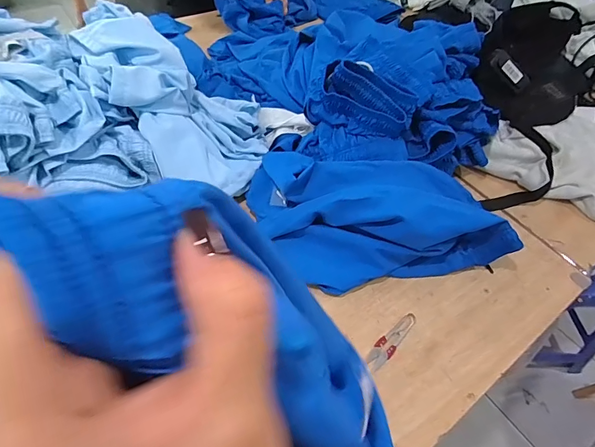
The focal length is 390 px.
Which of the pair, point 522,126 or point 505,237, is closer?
point 505,237

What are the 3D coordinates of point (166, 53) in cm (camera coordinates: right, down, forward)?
(-21.8, -28.5, 64.8)

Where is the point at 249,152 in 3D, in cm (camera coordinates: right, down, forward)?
(-8.9, -13.5, 74.0)

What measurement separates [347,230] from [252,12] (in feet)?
2.543

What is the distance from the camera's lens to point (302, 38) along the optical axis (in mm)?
777

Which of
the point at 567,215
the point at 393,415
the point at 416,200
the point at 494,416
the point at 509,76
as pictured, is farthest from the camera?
the point at 494,416

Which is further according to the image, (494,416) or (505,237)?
(494,416)

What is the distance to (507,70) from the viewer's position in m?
0.796

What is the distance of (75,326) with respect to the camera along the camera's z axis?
0.098m

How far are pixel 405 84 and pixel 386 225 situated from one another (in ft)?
0.801

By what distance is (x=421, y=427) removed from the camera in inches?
19.57

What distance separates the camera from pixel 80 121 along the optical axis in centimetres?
59.7

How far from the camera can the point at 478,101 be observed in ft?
2.250

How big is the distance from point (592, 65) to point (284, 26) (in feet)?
2.600

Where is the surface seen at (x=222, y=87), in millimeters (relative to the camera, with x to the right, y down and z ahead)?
(-168, -308, 873)

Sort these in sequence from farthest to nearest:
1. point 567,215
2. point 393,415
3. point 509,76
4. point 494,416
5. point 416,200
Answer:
point 494,416 → point 509,76 → point 567,215 → point 416,200 → point 393,415

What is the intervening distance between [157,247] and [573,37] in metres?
1.126

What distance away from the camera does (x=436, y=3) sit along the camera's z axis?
1.108 metres

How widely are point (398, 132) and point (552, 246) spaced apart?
0.341m

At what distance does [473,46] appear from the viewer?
0.780m

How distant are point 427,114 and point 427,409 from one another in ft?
1.467

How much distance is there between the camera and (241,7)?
1.056 meters

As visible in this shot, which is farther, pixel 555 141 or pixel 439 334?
pixel 555 141
